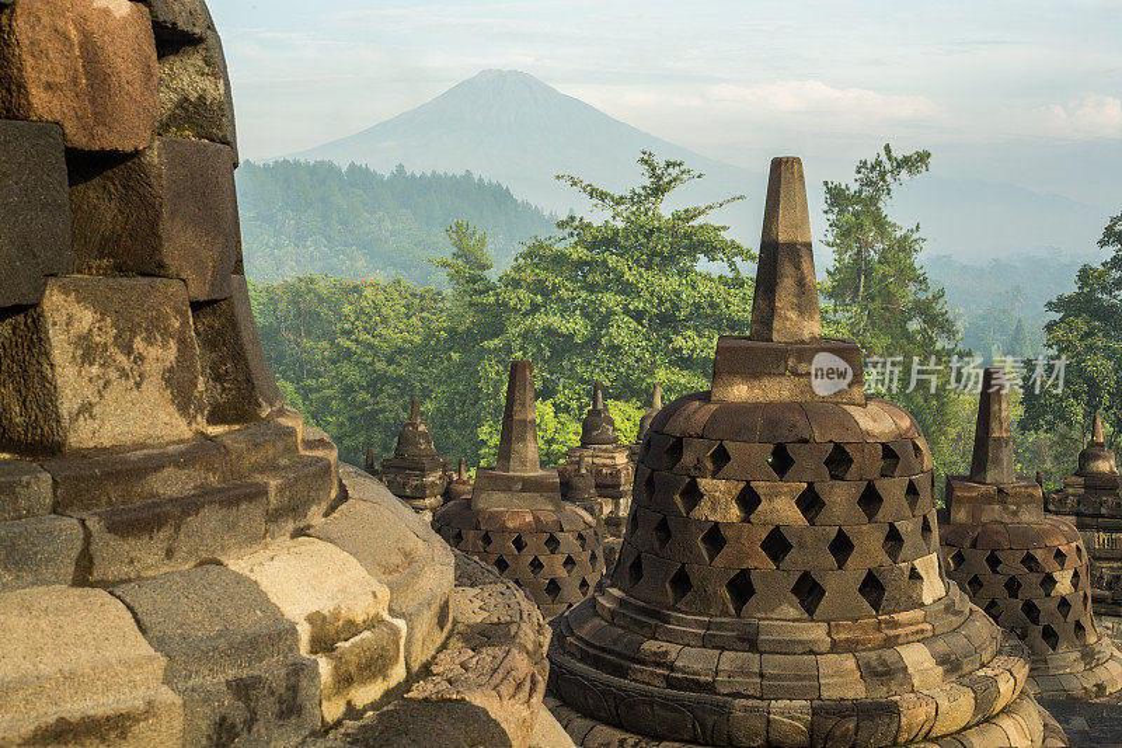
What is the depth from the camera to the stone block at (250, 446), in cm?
324.4
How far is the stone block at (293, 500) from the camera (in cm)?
327.9
